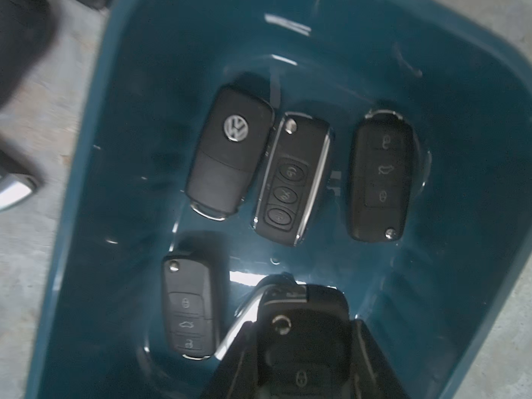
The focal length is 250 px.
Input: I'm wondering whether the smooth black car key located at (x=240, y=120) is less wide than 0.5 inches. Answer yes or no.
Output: no
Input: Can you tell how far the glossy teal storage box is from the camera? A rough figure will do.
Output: 4 inches
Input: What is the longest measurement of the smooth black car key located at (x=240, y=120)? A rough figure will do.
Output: 3 inches
